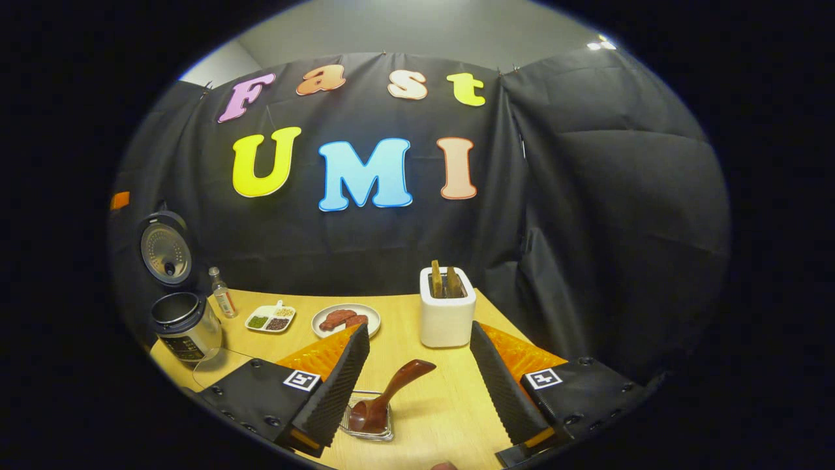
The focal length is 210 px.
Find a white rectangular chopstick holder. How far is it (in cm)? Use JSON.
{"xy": [447, 316], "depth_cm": 40.4}
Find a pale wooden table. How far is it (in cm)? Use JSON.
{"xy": [417, 385], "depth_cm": 31.8}
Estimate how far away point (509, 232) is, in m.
0.857
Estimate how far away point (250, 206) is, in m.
0.640
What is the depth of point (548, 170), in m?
0.677
